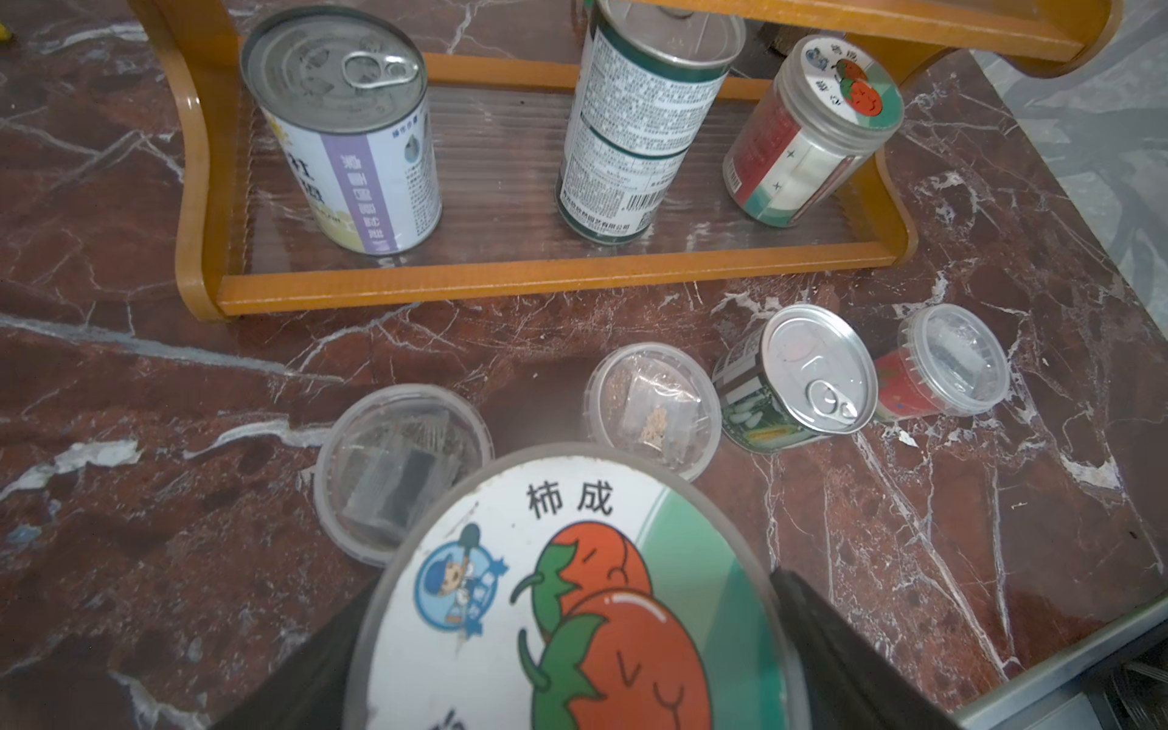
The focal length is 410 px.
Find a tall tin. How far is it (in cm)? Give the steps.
Position in the image: (639, 126)
Edges: (571, 110), (696, 135)
Apparent size = √((696 − 571)² + (135 − 110)²) = 127 px
True size ≈ 6.9 cm
Distance from the camera = focal length × true size ÷ apparent size = 410 × 6.9 ÷ 127 = 22.3 cm
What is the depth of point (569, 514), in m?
0.09
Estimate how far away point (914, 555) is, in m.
0.28
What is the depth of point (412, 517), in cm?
16.4
